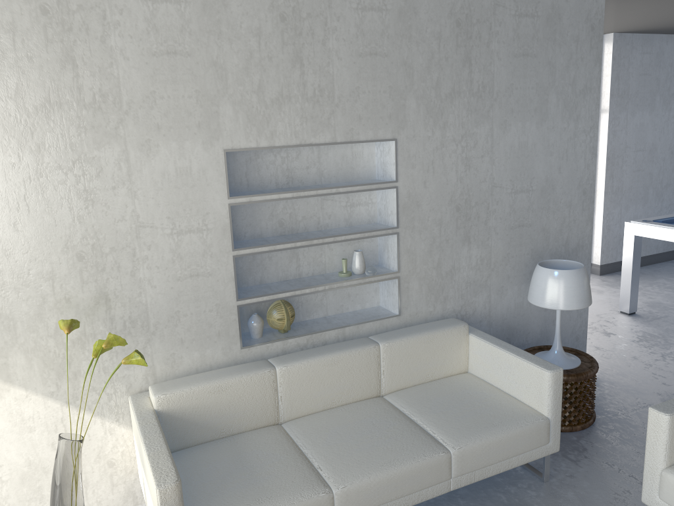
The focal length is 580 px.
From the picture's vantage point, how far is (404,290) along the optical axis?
10.8ft

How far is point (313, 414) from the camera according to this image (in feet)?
9.45

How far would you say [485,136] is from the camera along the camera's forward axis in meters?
3.34

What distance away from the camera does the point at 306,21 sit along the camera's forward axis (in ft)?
9.07

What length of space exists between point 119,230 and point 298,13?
1.30m

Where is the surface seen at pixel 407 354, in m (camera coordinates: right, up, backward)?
(0.37, -0.54, -3.08)

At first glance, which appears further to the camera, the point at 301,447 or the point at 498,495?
the point at 498,495

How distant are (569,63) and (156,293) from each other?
8.92ft

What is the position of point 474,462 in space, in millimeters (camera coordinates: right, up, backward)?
(610, -931, -2593)

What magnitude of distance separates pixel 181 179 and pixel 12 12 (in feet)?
2.95

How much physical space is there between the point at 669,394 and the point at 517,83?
7.13 feet

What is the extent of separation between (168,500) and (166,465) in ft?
0.46

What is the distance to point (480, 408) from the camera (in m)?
2.84

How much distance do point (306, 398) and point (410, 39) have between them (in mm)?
1901

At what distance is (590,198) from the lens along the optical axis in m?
3.79

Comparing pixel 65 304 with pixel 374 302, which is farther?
pixel 374 302

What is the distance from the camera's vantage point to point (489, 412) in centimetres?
280

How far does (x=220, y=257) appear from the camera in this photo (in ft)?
9.16

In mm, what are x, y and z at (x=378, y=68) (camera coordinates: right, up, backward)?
(209, 939, -2969)

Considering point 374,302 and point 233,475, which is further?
point 374,302

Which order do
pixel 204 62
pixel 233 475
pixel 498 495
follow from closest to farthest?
1. pixel 233 475
2. pixel 204 62
3. pixel 498 495

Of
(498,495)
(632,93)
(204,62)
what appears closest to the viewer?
(204,62)

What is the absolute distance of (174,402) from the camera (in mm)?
2576
